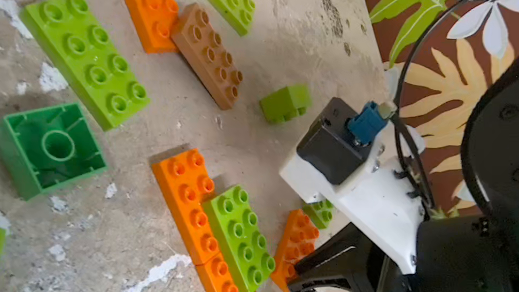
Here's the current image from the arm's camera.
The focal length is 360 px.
Hey, how wide's the lime brick at <71, 37> in cm?

around 3.0 centimeters

How much distance separates the camera from the lime brick at <71, 37> in cm?

around 17.9 centimeters

